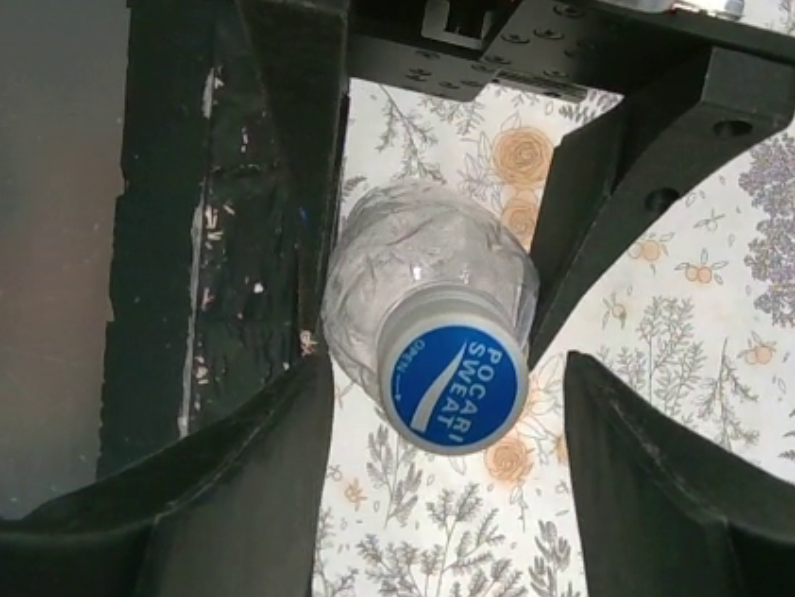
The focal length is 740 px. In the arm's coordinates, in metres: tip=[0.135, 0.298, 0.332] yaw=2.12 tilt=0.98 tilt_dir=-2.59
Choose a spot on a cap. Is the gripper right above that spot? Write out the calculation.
Cap: at (452, 363)
Where the gripper would land: (448, 368)
Offset right in the picture ≈ 0.001 m
Offset up in the picture ≈ 0.001 m
Picture right, in the arm's axes = (cos(yaw), sin(yaw)) = (cos(2.12), sin(2.12)) = (-0.522, 0.853)
Picture up, in the arm's axes = (-sin(yaw), cos(yaw)) = (-0.853, -0.522)
Move = offset right × picture right + offset up × picture up = 0.001 × (-0.522, 0.853) + 0.001 × (-0.853, -0.522) = (-0.001, 0.000) m
Target = tip + move = (0.135, 0.298) + (-0.001, 0.000) = (0.134, 0.298) m
Distance to move = √((-0.001)² + 0.000²) = 0.001 m
Lined up (within 0.02 m)? 0.001 < 0.02, so yes
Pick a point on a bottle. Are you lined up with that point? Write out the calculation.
Bottle: at (431, 291)
Where the gripper would land: (448, 368)
Offset right in the picture ≈ -0.005 m
Offset up in the picture ≈ 0.017 m
Picture right, in the arm's axes = (cos(yaw), sin(yaw)) = (cos(2.12), sin(2.12)) = (-0.522, 0.853)
Picture up, in the arm's axes = (-sin(yaw), cos(yaw)) = (-0.853, -0.522)
Move = offset right × picture right + offset up × picture up = -0.005 × (-0.522, 0.853) + 0.017 × (-0.853, -0.522) = (-0.012, -0.013) m
Target = tip + move = (0.135, 0.298) + (-0.012, -0.013) = (0.123, 0.285) m
Distance to move = √((-0.012)² + (-0.013)²) = 0.018 m
Lined up (within 0.02 m)? 0.018 < 0.02, so yes
